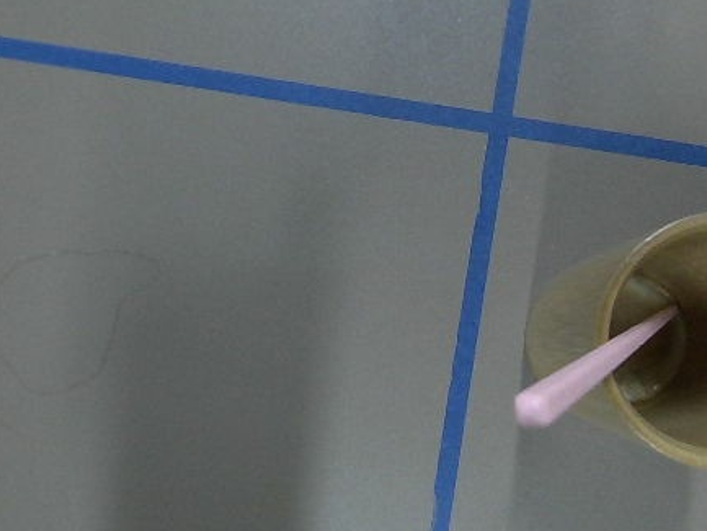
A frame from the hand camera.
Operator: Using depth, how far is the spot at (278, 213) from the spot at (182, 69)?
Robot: 84 mm
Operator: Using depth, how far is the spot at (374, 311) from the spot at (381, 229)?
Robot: 40 mm
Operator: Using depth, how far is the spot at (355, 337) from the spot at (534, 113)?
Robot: 140 mm
